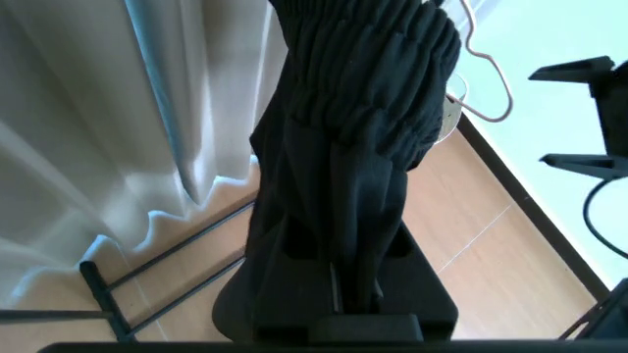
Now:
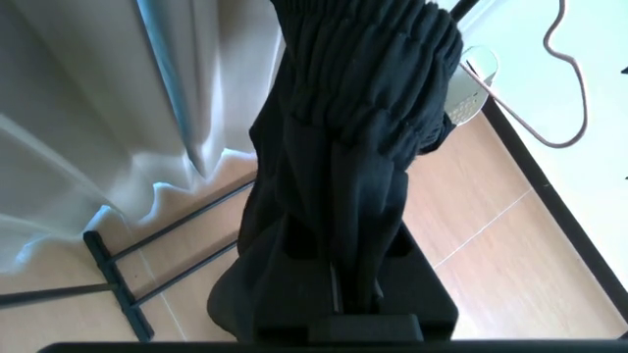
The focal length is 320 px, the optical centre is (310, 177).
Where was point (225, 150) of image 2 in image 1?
[217, 177]
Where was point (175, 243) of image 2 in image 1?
[170, 270]
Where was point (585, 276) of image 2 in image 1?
[574, 284]
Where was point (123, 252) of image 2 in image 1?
[118, 281]
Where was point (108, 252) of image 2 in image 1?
[104, 282]
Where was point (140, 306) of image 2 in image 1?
[135, 334]
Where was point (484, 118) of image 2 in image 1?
[460, 135]
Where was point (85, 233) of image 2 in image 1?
[82, 264]
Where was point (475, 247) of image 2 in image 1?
[464, 261]
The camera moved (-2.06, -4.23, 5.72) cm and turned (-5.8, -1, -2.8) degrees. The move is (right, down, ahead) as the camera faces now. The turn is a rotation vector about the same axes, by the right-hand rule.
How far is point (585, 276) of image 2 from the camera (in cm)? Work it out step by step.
Match in image 1: (574, 284)
Lens distortion: small
Without the rotation = (574, 284) rotated by (5.8, 1, 2.8) degrees = (571, 263)
Shift in x = 571 - 585 = -14 px
Pixels from centre = 571 - 310 = 261 px
Depth = (focal length × move right - pixels from centre × move ahead) / shift = (320 × (-2.06) - 261 × 5.72) / (-14) = (-659.2 - 1492.92) / (-14) = -2152.12 / (-14) = 153.7 cm
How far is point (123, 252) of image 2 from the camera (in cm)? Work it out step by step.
Match in image 1: (118, 281)
Lens distortion: small
Without the rotation = (118, 281) rotated by (5.8, 1, 2.8) degrees = (126, 236)
Shift in y = 236 - 252 = -16 px
Pixels from centre = 236 - 177 = 59 px
Depth = (focal length × move down - pixels from centre × move ahead) / shift = (320 × (-4.23) - 59 × 5.72) / (-16) = (-1353.6 - 337.48) / (-16) = -1691.08 / (-16) = 105.7 cm
